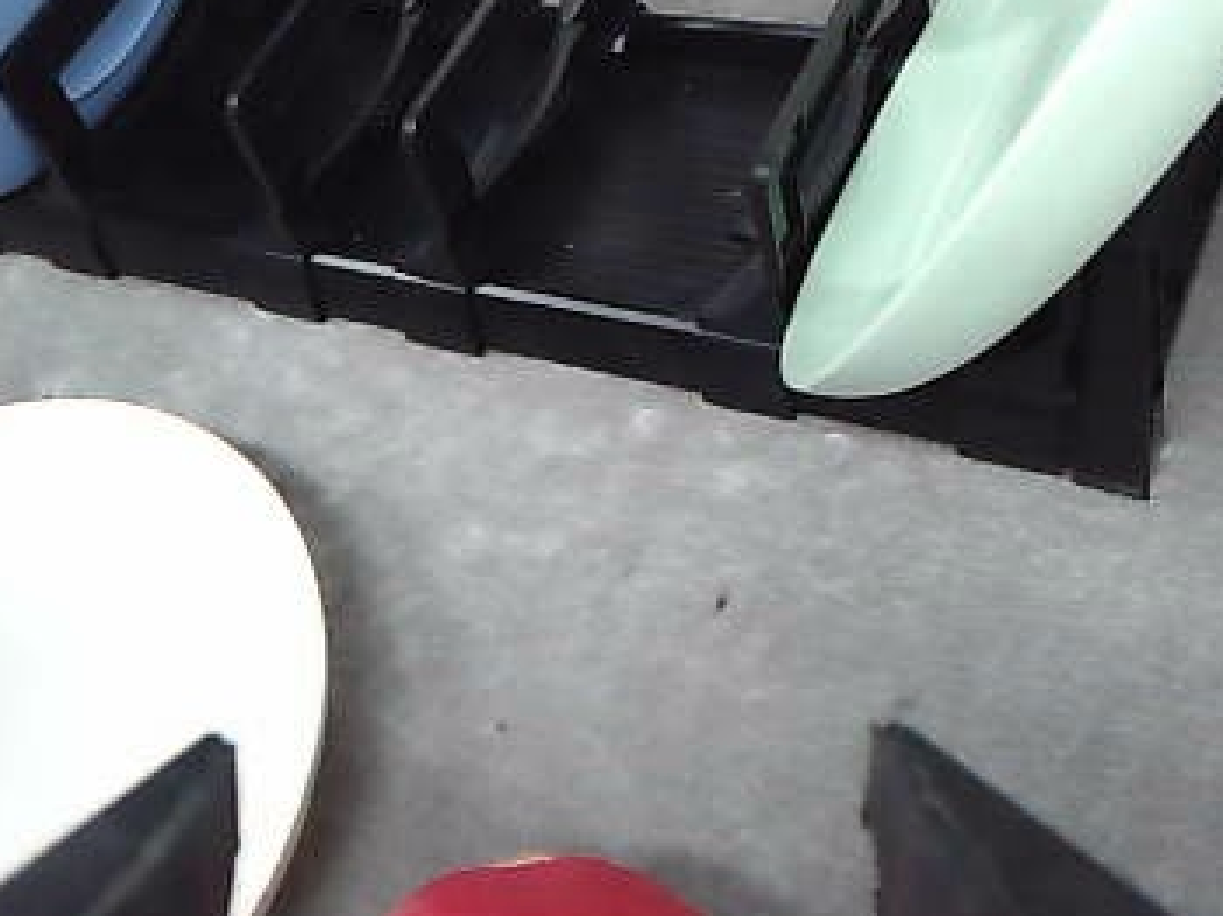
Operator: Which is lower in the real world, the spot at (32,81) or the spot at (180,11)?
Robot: The spot at (180,11)
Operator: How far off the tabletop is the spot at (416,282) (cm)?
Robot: 2.3 centimetres
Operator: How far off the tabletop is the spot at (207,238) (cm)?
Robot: 2.3 centimetres
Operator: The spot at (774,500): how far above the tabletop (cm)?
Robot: 0.0 centimetres
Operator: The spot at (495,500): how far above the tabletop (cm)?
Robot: 0.0 centimetres
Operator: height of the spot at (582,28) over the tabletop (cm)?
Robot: 3.0 centimetres
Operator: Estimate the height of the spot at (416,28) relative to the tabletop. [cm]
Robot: 2.6 centimetres
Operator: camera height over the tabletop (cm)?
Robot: 30.3 centimetres
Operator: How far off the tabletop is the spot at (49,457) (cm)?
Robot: 1.5 centimetres
